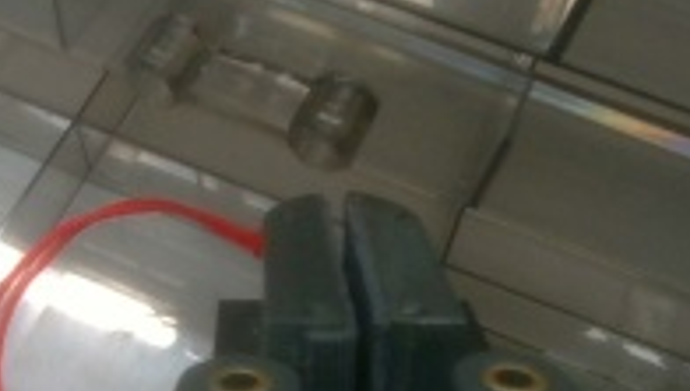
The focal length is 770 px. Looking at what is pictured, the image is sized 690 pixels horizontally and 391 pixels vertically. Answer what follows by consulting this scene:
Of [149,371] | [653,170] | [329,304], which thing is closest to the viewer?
[329,304]

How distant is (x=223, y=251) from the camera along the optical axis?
0.152 meters

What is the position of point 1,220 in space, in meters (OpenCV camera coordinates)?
(-0.069, 0.005, 0.148)

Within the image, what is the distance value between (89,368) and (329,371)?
0.076m

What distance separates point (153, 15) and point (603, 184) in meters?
0.068

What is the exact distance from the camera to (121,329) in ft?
0.462

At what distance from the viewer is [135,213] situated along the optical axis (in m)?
0.153

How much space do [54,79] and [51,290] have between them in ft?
0.139

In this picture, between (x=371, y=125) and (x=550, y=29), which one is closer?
(x=550, y=29)

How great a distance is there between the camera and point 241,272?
15.1cm

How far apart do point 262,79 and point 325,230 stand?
0.086ft

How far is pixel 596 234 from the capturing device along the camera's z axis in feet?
0.383

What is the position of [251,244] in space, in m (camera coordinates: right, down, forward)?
(-0.019, 0.010, 0.154)

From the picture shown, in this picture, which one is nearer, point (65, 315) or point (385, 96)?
point (385, 96)

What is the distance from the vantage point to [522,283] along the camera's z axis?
14.9 centimetres

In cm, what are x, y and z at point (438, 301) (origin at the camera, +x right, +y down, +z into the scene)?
(0.9, 1.1, 7.9)

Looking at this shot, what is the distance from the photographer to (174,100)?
0.109m

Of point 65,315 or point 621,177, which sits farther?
point 65,315

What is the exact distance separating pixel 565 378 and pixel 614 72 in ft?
0.129

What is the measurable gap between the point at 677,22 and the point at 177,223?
100 mm

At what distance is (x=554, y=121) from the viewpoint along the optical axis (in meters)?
0.102

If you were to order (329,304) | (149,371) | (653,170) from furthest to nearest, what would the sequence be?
(149,371) > (653,170) > (329,304)

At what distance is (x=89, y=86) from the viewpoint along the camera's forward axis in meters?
0.148
